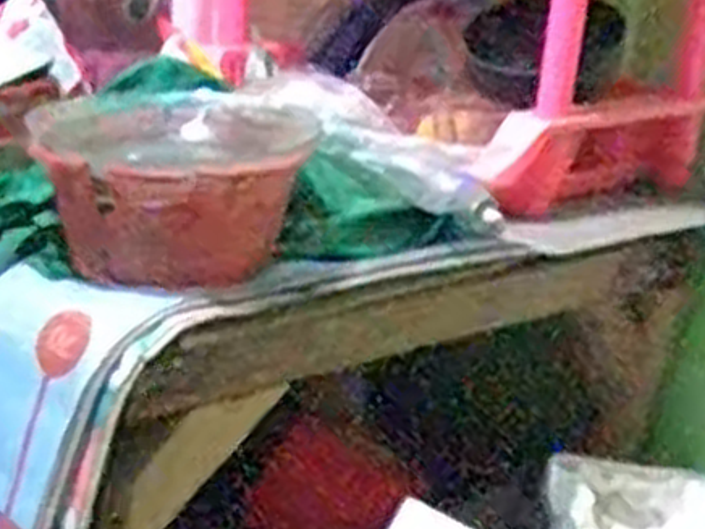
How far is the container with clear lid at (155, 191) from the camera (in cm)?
90.1
